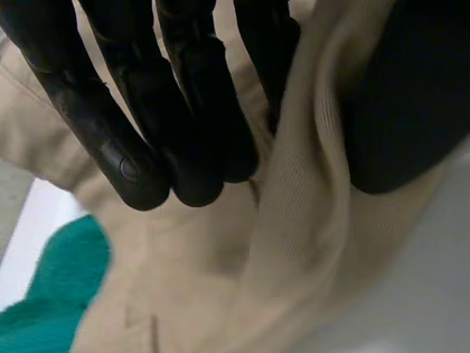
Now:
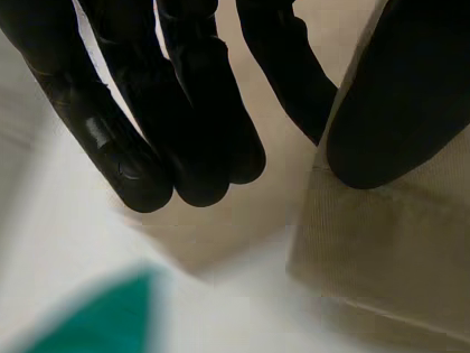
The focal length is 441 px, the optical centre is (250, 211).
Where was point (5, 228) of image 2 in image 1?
[9, 231]
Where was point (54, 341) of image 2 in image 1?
[26, 312]
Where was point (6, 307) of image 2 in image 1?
hidden
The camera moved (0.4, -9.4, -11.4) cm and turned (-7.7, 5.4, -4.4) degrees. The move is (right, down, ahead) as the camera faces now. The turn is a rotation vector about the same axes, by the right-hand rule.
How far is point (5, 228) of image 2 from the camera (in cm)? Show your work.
In image 1: (9, 231)
Lens distortion: small
Corrected for the turn = (9, 231) rotated by (7.7, -5.4, 4.4) degrees = (-48, 150)
Shift in y = 150 - 228 = -78 px
Pixels from centre = 150 - 211 = -61 px
Depth = (focal length * move down - pixels from centre * move ahead) / shift = (441 * (-9.4) - (-61) * (-11.4)) / (-78) = (-4145.4 - 695.4) / (-78) = -4840.8 / (-78) = 62.1 cm
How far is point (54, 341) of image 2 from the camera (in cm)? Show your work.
In image 1: (26, 312)
Lens distortion: small
Corrected for the turn = (26, 312) rotated by (7.7, -5.4, 4.4) degrees = (-29, 235)
Shift in y = 235 - 341 = -106 px
Pixels from centre = 235 - 211 = 24 px
Depth = (focal length * move down - pixels from centre * move ahead) / shift = (441 * (-9.4) - 24 * (-11.4)) / (-106) = (-4145.4 - (-273.6)) / (-106) = -3871.8 / (-106) = 36.5 cm
